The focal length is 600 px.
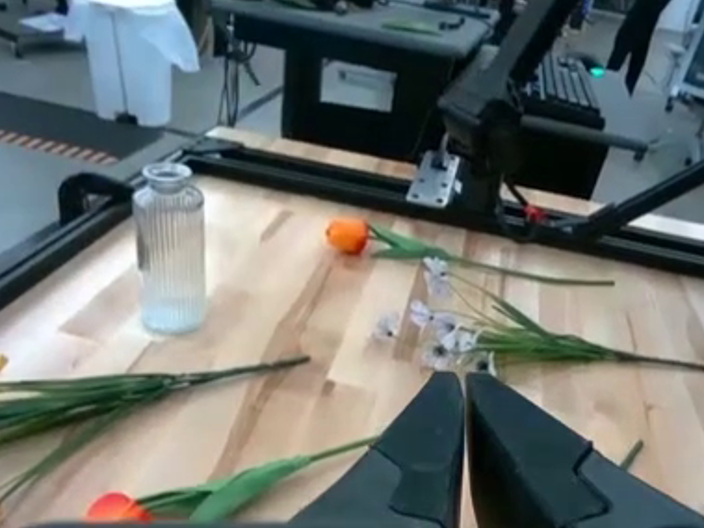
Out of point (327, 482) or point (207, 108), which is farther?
point (207, 108)

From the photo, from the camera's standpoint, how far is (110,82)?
3.224 m

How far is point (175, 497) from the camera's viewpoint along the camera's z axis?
1.180 feet

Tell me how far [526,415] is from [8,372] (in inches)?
18.34

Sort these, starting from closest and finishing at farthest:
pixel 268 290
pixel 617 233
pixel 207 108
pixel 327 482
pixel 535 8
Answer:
1. pixel 327 482
2. pixel 268 290
3. pixel 535 8
4. pixel 617 233
5. pixel 207 108

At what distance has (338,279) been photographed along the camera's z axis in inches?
24.03

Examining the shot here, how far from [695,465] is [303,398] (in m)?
0.305

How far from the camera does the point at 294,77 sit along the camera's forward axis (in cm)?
159.1

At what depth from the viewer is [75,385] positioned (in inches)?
16.59

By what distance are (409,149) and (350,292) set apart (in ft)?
1.799

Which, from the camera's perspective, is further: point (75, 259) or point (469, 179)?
point (469, 179)

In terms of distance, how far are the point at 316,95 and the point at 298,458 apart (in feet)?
4.247

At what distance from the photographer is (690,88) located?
3461 mm

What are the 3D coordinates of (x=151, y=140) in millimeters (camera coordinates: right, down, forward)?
(-985, -610, 3115)

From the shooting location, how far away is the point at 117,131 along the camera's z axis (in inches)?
124.26

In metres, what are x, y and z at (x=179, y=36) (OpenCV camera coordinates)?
(-0.850, -1.131, 3.134)

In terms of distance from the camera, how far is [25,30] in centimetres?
412.0

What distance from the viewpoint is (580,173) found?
39.86 inches

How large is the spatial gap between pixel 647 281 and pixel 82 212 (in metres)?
0.636

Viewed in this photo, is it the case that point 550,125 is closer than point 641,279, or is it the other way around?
point 641,279

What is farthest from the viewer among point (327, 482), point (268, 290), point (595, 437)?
point (268, 290)

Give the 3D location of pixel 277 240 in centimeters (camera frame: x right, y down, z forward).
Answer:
(-7.9, -2.5, 66.6)

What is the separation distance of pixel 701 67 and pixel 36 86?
382.2cm
